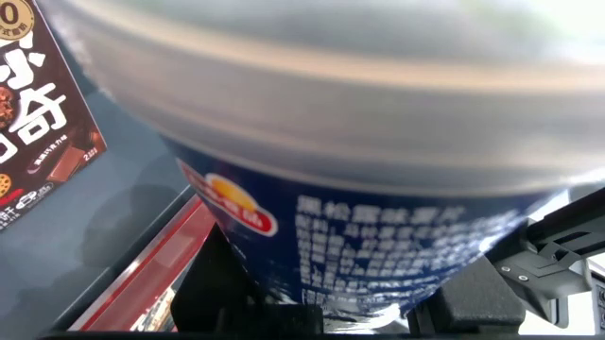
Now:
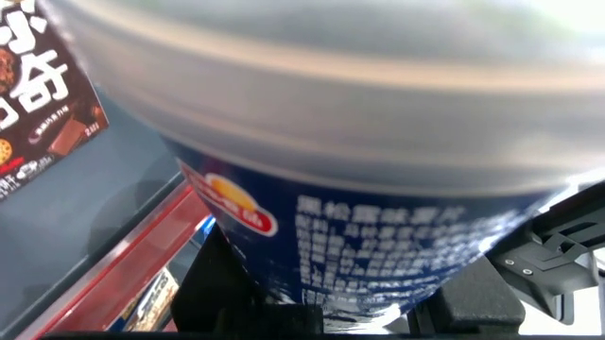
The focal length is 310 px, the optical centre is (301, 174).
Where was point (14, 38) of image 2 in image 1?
[13, 75]
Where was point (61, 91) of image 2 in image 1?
[60, 120]
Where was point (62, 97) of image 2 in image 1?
[61, 126]
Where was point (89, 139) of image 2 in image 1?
[88, 163]
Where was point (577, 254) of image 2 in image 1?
[571, 262]
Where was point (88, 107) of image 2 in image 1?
[86, 133]
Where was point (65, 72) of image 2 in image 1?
[63, 102]
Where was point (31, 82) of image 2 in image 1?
[30, 115]
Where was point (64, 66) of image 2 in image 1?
[63, 97]
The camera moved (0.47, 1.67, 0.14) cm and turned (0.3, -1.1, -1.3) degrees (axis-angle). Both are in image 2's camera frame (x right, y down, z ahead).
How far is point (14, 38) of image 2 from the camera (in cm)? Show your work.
In image 1: (13, 75)
Lens distortion: small
Without the rotation = (13, 75) rotated by (-0.3, 1.1, 1.3) degrees = (27, 72)
Disparity in y = 72 − 38 = 34 px
Pixels from centre = 72 − 174 = -102 px
Depth = (focal length × move down − pixels from centre × move ahead) / disparity = (310 × 1.67 − (-102) × 0.14) / 34 = (517.7 − (-14.28)) / 34 = 531.98 / 34 = 15.6 cm
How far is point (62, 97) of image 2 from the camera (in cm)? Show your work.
In image 1: (61, 126)
Lens distortion: small
Without the rotation = (61, 126) rotated by (-0.3, 1.1, 1.3) degrees = (72, 123)
Disparity in y = 123 − 97 = 26 px
Pixels from centre = 123 − 174 = -51 px
Depth = (focal length × move down − pixels from centre × move ahead) / disparity = (310 × 1.67 − (-51) × 0.14) / 26 = (517.7 − (-7.14)) / 26 = 524.84 / 26 = 20.2 cm
